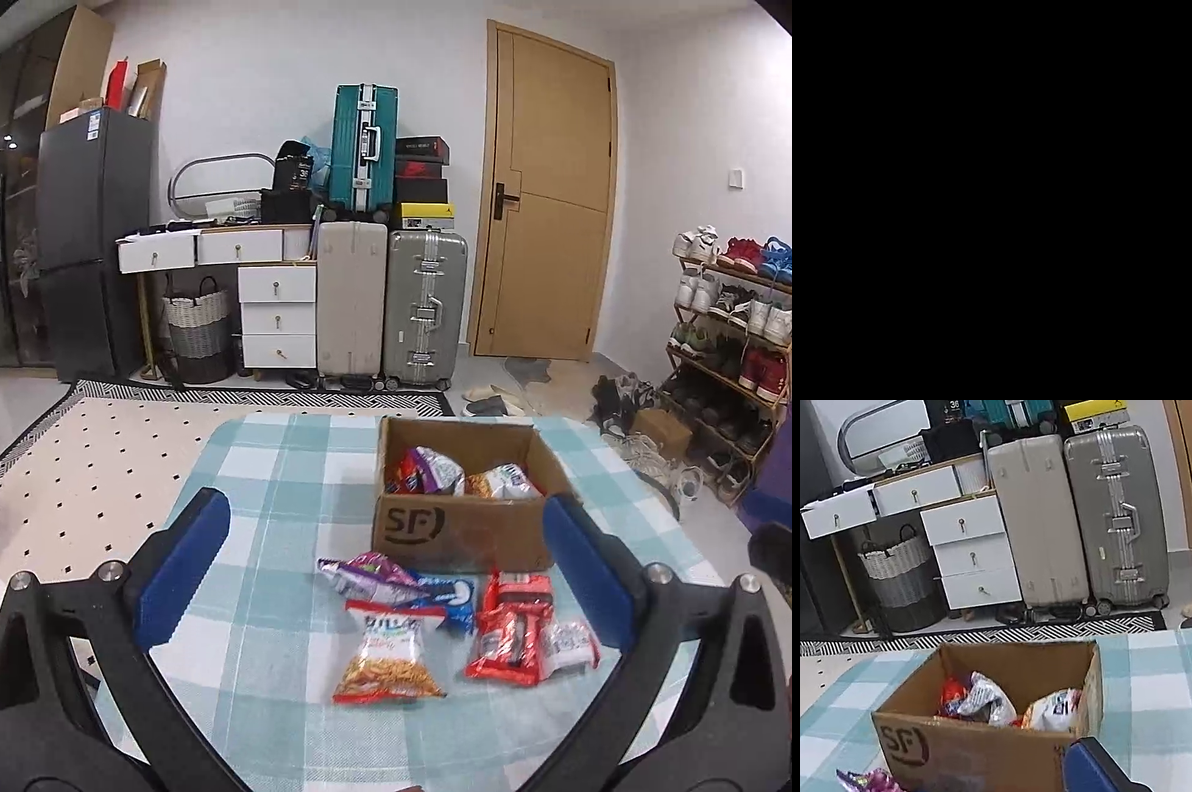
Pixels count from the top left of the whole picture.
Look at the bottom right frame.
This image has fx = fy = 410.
Operator: What depth would a depth sensor at the camera report for the spot at <964, 462>? A rough figure will do. Don't use digits.
Robot: One hundred sixty-six centimetres.
Operator: Can you tell how far the spot at <1056, 768> is from the camera? A rough figure will do. Don't use digits.
Robot: Thirty centimetres.
Operator: Tell me whether the spot at <1161, 420> is closer to the camera than the spot at <838, 761>. Yes or no?
Robot: No.
Operator: How far is the spot at <1017, 597> from me, looking through this camera? A rough figure will do. Don't use digits.
Robot: One hundred eighty-three centimetres.
Operator: Give me the depth of the spot at <920, 446>. A rough figure will do. Don't use digits.
Robot: One hundred eighty-nine centimetres.
